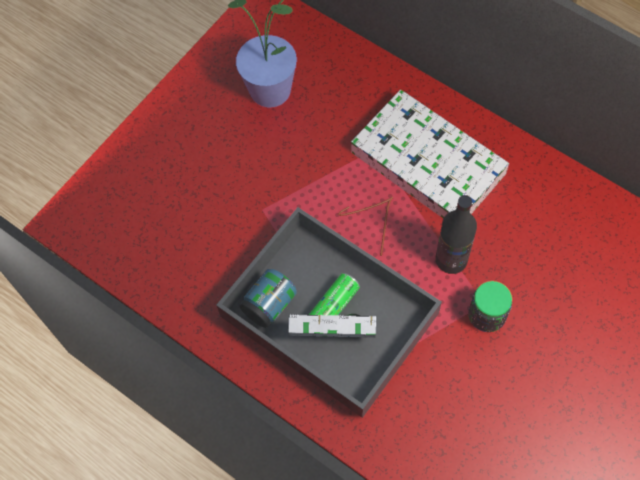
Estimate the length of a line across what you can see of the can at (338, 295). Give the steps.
Real size: about 10.6 cm
Edge pixels: (324, 314), (352, 278)
Apparent size = sqrt((352 - 324)^2 + (314 - 278)^2) = 46 px
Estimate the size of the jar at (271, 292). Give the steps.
Real size: about 12.0 cm
Edge pixels: (251, 318), (285, 276)
Apparent size = sqrt((285 - 251)^2 + (318 - 276)^2) = 54 px
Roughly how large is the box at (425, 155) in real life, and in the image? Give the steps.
Real size: about 33.4 cm
Edge pixels: (373, 118), (484, 197)
Apparent size = sqrt((484 - 373)^2 + (197 - 118)^2) = 136 px
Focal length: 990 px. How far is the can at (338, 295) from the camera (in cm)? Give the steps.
Distance = focal length * real size / apparent size = 990 * 10.6 / 46 = 228.1 cm
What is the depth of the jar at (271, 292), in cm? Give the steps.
Distance = focal length * real size / apparent size = 990 * 12.0 / 54 = 220.0 cm
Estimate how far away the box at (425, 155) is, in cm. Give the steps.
Distance = focal length * real size / apparent size = 990 * 33.4 / 136 = 243.1 cm
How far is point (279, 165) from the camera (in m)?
2.438
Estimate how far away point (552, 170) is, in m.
2.411
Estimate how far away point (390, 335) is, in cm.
224.4
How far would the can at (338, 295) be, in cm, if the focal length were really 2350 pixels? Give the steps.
Distance = focal length * real size / apparent size = 2350 * 10.6 / 46 = 541.5 cm
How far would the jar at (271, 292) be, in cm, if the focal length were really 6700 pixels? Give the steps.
Distance = focal length * real size / apparent size = 6700 * 12.0 / 54 = 1488.9 cm
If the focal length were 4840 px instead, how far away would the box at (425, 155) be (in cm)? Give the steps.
Distance = focal length * real size / apparent size = 4840 * 33.4 / 136 = 1188.6 cm
